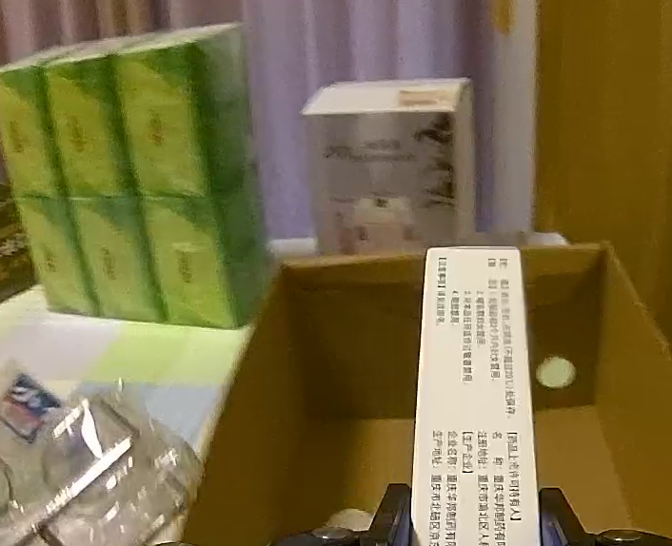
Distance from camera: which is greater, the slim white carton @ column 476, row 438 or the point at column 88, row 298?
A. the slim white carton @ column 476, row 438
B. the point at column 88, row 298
B

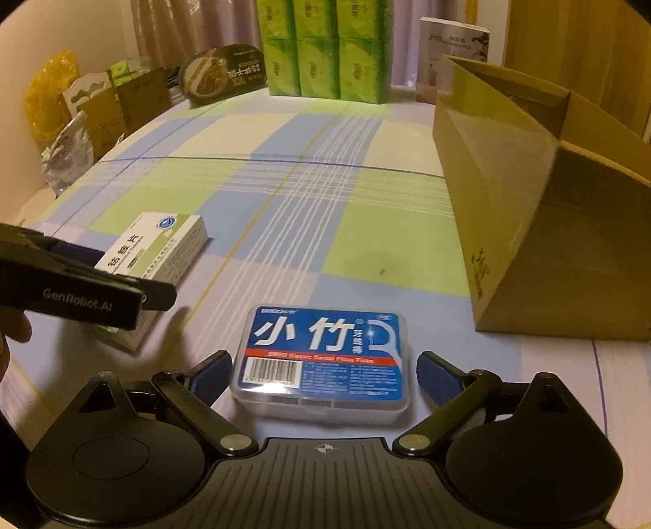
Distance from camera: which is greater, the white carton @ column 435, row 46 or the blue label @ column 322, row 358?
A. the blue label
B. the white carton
B

